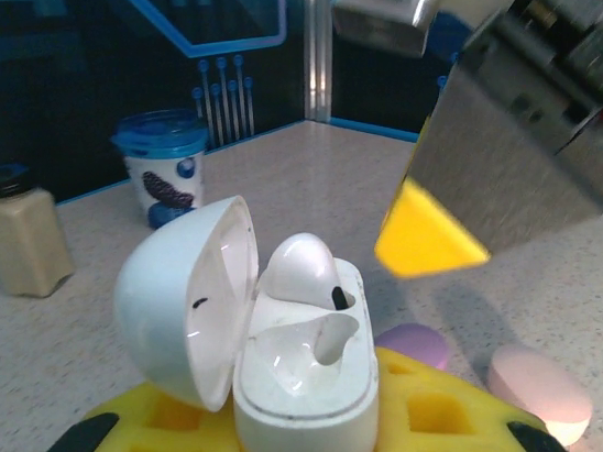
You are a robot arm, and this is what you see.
As far as I can tell, the open case at [306, 394] is 5.5 cm from the camera.
As far as I can tell, the point at [138, 136] is 40.6 cm from the camera.
The point at [59, 156] and the point at [379, 316] differ in depth, and the closer of them is the point at [379, 316].
The camera depth at the point at [4, 268] is 34.7 cm.
